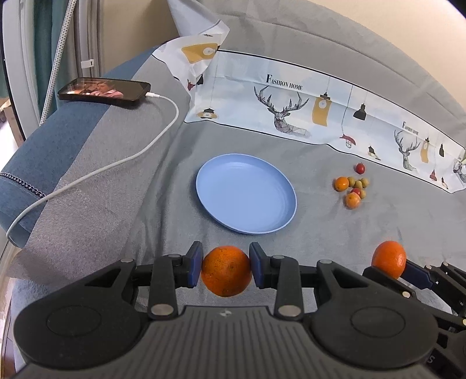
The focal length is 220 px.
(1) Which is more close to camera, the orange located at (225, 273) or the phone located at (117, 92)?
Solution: the orange
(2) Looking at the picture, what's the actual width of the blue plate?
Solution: 196 mm
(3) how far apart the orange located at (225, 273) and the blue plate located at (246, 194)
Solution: 301 mm
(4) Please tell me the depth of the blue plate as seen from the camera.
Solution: 420 mm
